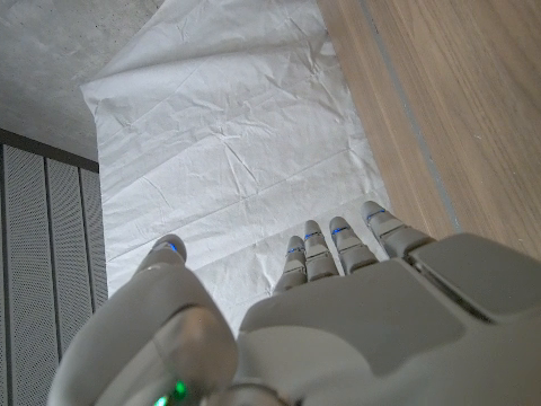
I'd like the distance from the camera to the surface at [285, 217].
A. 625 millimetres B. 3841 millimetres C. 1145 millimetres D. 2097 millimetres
A
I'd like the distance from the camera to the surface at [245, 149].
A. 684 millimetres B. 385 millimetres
A
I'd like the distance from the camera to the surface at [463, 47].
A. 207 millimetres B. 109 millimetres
A
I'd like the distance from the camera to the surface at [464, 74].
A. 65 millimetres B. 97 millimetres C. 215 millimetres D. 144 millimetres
C
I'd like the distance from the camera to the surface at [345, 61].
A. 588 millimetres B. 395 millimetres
A
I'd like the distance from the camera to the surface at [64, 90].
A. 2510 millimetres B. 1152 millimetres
B
